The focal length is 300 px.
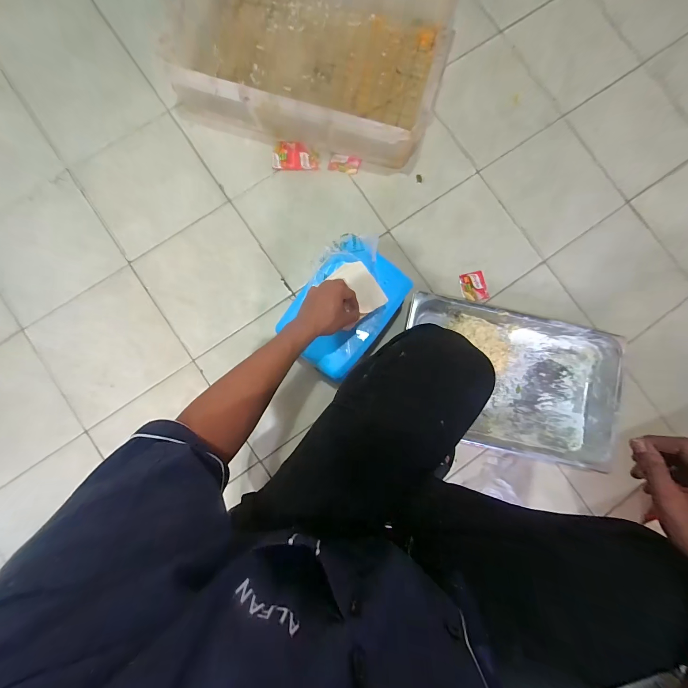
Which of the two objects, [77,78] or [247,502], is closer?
[247,502]

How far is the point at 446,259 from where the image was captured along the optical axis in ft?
2.67

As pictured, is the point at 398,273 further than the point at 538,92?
No

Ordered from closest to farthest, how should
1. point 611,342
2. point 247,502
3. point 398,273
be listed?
1. point 247,502
2. point 398,273
3. point 611,342

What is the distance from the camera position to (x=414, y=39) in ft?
2.79

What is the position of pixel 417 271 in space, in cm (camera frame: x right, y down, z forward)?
(19.6, -19.1, 79.0)

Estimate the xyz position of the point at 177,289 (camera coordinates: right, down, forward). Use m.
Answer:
(-0.440, -0.144, 0.792)

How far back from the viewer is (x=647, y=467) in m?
0.33

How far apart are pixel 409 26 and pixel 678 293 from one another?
103.3cm

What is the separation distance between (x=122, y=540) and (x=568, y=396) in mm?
917

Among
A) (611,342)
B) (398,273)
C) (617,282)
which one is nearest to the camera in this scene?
(398,273)

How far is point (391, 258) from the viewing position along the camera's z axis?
0.80 meters

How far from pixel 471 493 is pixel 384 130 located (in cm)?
81.2

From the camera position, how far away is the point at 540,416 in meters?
0.77

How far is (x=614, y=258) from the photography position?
0.82 m

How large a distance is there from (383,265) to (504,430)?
531 mm

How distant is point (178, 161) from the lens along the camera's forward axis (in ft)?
2.66

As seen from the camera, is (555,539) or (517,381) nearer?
(555,539)

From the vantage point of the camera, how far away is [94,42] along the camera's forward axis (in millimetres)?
885

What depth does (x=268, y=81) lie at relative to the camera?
2.769 ft

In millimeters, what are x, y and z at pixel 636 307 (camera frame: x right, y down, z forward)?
(775, -98, 791)

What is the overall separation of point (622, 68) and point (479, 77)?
0.42m

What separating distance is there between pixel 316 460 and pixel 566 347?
0.73 meters
